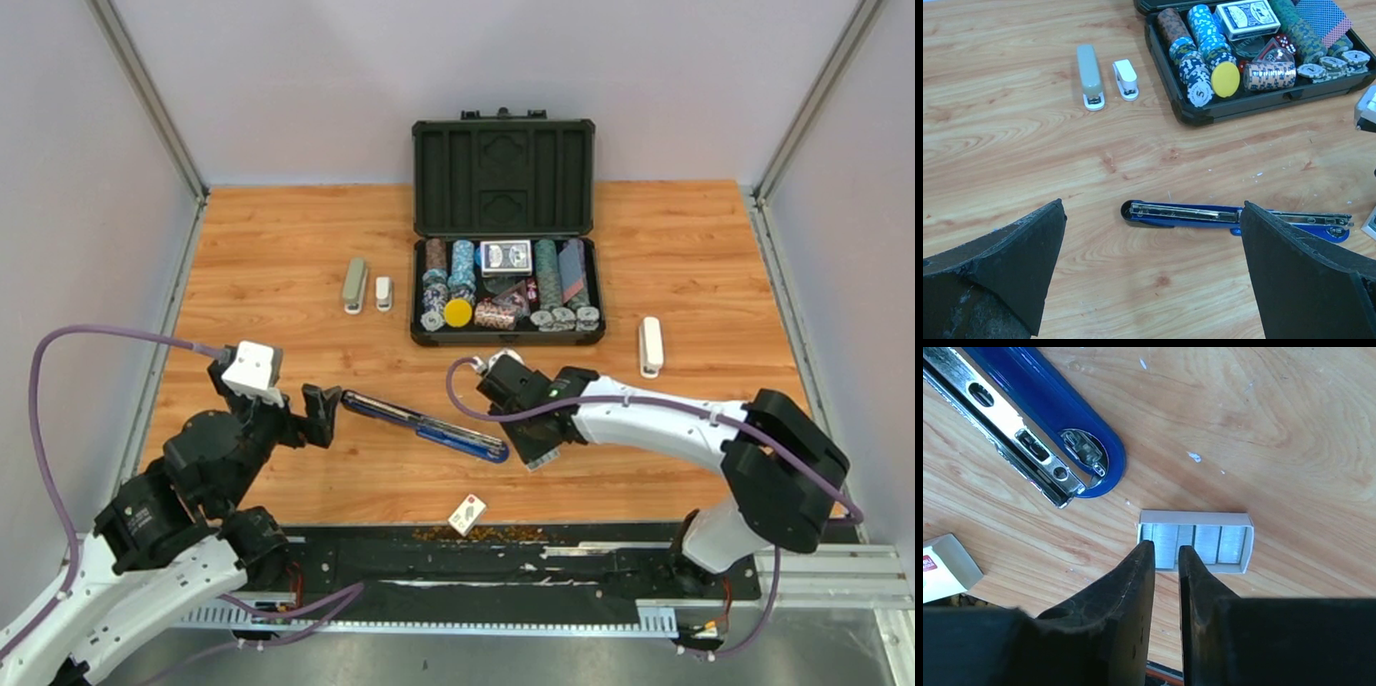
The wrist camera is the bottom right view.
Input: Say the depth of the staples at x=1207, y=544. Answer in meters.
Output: 0.171
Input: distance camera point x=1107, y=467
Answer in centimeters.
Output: 15.3
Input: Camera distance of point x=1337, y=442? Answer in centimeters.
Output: 15.2
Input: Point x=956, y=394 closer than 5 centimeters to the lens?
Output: No.
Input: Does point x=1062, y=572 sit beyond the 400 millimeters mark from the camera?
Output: No.
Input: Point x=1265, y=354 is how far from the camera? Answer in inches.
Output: 5.3
